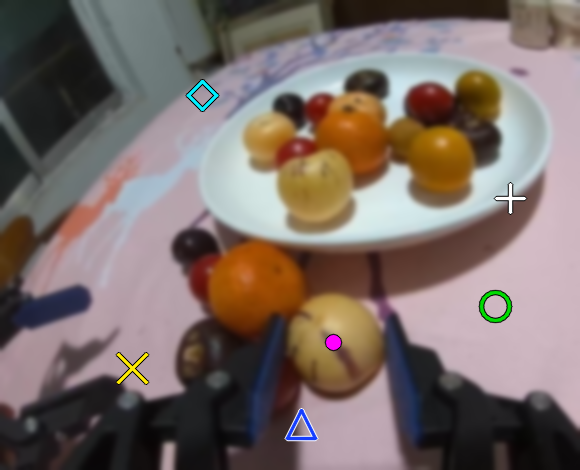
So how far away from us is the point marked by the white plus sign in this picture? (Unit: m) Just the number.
0.109
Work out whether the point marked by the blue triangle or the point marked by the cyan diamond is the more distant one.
point marked by the cyan diamond
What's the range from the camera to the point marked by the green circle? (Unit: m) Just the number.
0.114
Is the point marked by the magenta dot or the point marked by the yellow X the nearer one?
point marked by the magenta dot
